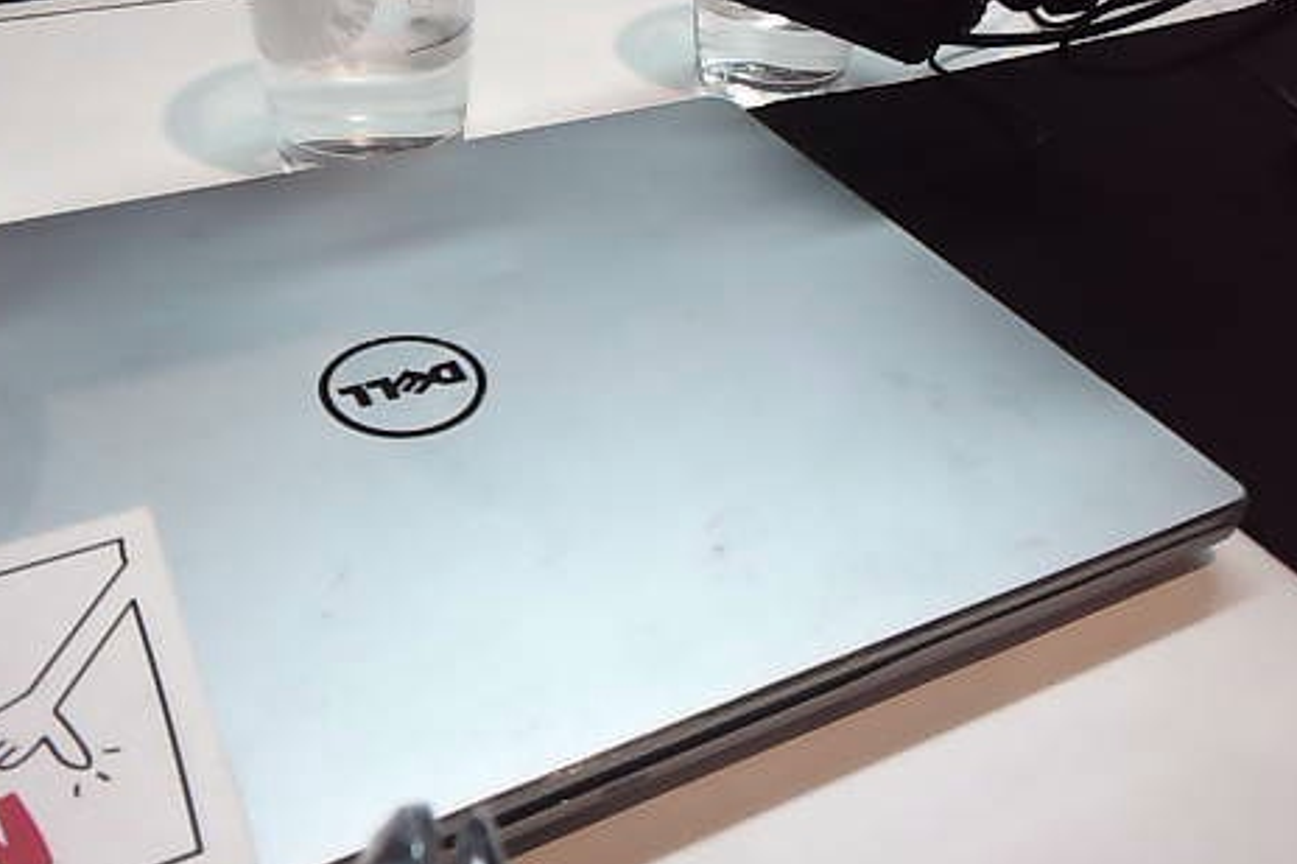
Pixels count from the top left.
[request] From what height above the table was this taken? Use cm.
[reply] about 21.1 cm
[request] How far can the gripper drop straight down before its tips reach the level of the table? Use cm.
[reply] about 12.4 cm
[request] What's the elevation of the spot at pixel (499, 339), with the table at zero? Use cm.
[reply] about 2.0 cm
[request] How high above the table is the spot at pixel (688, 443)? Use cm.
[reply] about 2.0 cm
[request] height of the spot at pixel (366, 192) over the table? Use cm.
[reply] about 1.9 cm
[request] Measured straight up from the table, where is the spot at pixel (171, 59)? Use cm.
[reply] about 0.0 cm
